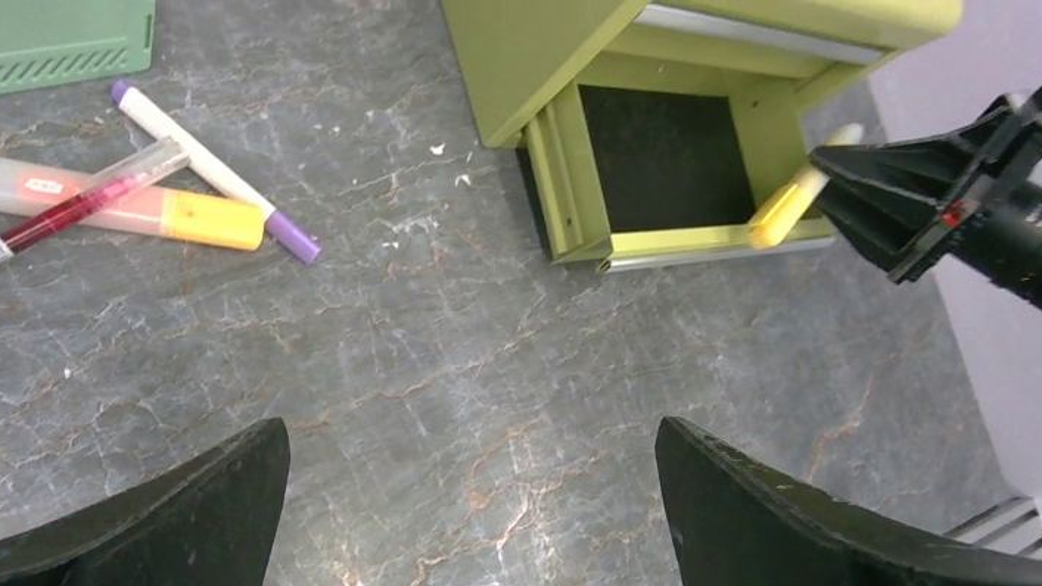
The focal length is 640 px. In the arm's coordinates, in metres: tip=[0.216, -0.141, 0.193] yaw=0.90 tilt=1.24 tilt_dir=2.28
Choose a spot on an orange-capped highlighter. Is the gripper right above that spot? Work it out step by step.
Orange-capped highlighter: at (16, 187)
Where the gripper would land: (288, 499)
Offset right in the image ≈ -0.127 m
Offset up in the image ≈ 0.124 m
Image right, in the arm's axes = (cos(yaw), sin(yaw)) = (cos(0.90), sin(0.90)) = (0.622, 0.783)
Image up, in the arm's axes = (-sin(yaw), cos(yaw)) = (-0.783, 0.622)
Move = offset right × image right + offset up × image up = -0.127 × (0.622, 0.783) + 0.124 × (-0.783, 0.622) = (-0.176, -0.022) m
Goal = tip + move = (0.216, -0.141) + (-0.176, -0.022) = (0.040, -0.163) m
Distance to move = √((-0.176)² + (-0.022)²) = 0.177 m
Lined up (within 0.02 m)? 0.177 ≥ 0.02, so no
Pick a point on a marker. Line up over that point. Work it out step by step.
Marker: at (137, 106)
Where the gripper would land: (288, 499)
Offset right in the image ≈ -0.090 m
Offset up in the image ≈ 0.181 m
Image right, in the arm's axes = (cos(yaw), sin(yaw)) = (cos(0.90), sin(0.90)) = (0.622, 0.783)
Image up, in the arm's axes = (-sin(yaw), cos(yaw)) = (-0.783, 0.622)
Move = offset right × image right + offset up × image up = -0.090 × (0.622, 0.783) + 0.181 × (-0.783, 0.622) = (-0.198, 0.042) m
Goal = tip + move = (0.216, -0.141) + (-0.198, 0.042) = (0.018, -0.099) m
Distance to move = √((-0.198)² + 0.042²) = 0.202 m
Already lined up (within 0.02 m)? 0.202 ≥ 0.02, so no
